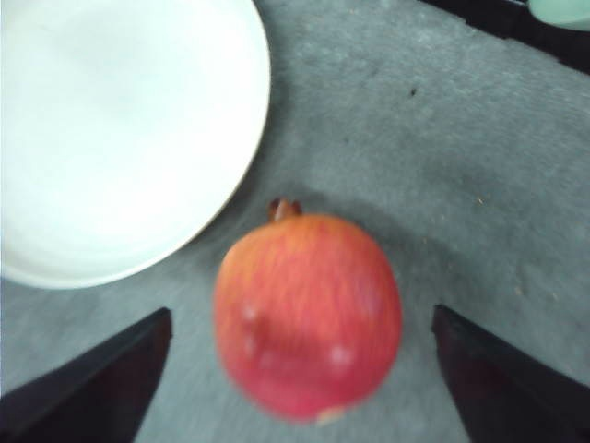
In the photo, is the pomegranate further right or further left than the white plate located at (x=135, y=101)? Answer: right
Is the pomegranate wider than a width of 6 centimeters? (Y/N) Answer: Y
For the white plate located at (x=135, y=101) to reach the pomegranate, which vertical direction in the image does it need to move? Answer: down
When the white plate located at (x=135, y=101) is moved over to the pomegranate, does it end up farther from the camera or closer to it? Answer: closer
